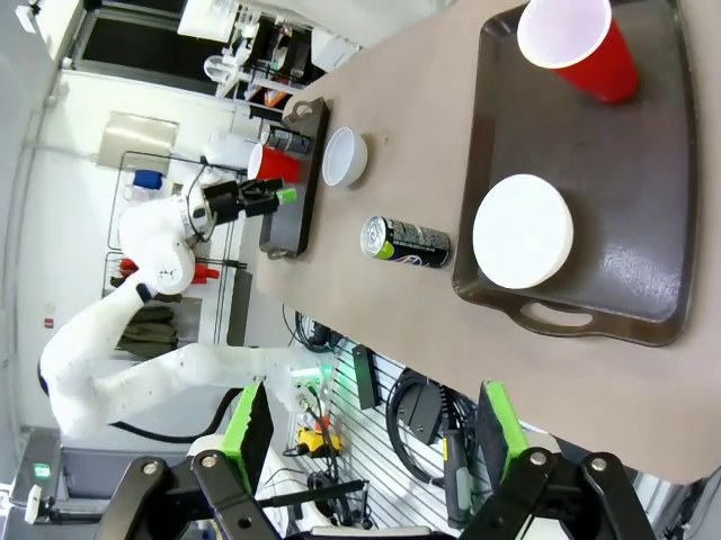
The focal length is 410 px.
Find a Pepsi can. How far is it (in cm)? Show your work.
Location: (406, 239)
Endpoints: (402, 263), (410, 224)
Apparent size = √((410 − 402)² + (263 − 224)²) = 40 px
Real size ≈ 4.9 cm
Depth = focal length × real size ÷ apparent size = 410 × 4.9 ÷ 40 = 50.2 cm
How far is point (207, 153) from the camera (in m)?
4.132
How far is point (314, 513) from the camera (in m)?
0.852
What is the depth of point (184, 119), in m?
4.167
